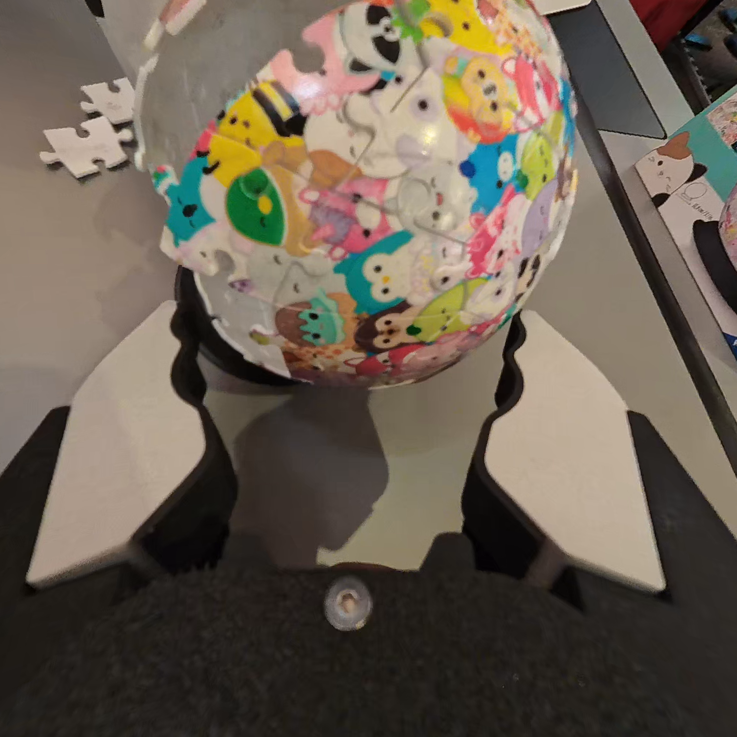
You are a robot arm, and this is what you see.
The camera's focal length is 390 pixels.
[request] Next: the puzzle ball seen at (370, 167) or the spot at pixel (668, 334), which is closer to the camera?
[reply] puzzle ball seen at (370, 167)
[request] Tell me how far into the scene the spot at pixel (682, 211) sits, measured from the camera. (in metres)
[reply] 0.303
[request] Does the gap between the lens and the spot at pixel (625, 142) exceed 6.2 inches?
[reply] yep
